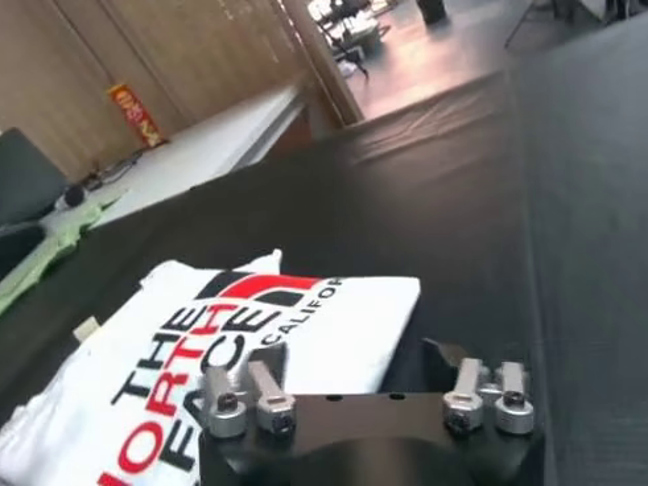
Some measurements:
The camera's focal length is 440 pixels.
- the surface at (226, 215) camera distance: 21.8 in
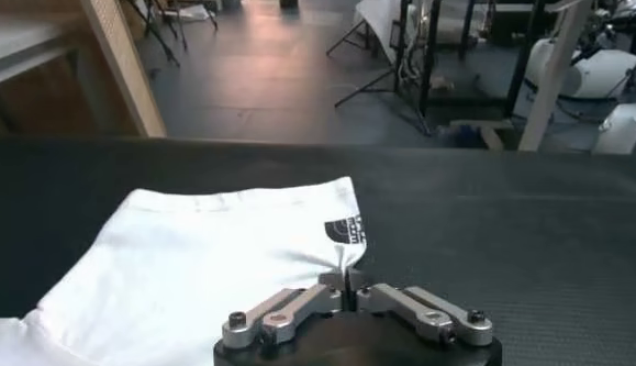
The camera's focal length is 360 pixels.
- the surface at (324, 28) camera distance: 145.6 in
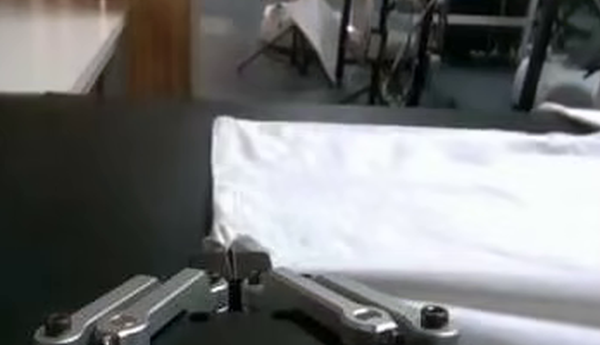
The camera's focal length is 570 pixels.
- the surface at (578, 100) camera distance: 110.1 in
